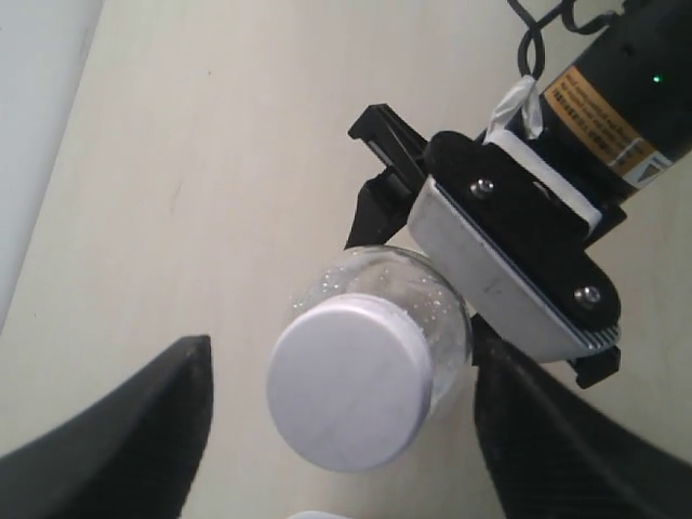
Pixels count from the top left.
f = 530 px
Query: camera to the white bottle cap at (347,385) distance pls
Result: 132 millimeters
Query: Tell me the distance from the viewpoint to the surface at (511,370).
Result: 100 millimeters
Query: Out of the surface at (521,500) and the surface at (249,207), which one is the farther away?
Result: The surface at (249,207)
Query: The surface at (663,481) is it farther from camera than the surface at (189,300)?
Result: Nope
